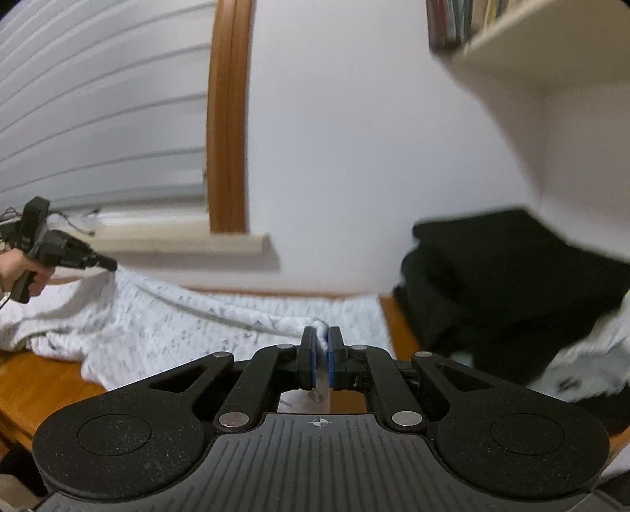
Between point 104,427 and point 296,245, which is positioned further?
point 296,245

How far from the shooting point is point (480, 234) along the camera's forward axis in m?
0.390

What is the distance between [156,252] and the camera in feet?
1.833

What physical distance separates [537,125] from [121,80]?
3.155 feet

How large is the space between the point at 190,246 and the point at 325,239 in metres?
0.254

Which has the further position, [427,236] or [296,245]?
[296,245]

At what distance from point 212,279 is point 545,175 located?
726 millimetres

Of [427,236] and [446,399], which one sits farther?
[427,236]

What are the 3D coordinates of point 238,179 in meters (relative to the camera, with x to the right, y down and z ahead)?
(-0.149, -0.161, 0.499)

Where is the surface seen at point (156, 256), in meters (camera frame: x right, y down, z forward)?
(-0.352, -0.025, 0.562)

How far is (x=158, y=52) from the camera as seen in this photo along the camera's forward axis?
18.38 inches

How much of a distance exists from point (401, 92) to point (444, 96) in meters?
0.085

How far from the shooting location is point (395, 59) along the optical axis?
0.432 meters

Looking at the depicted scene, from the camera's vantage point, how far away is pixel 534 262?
10.87 inches

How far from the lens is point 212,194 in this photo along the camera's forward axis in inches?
20.05

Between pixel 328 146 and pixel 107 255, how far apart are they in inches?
21.69

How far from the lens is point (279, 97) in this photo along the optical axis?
463 mm

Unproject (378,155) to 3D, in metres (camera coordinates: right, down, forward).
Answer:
(0.101, -0.202, 0.494)

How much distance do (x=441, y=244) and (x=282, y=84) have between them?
1.271 feet

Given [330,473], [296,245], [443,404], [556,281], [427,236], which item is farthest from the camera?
[296,245]

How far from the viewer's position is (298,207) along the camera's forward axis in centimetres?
52.7

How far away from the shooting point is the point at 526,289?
24.8cm

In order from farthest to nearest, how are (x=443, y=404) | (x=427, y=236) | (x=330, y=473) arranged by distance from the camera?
1. (x=427, y=236)
2. (x=443, y=404)
3. (x=330, y=473)
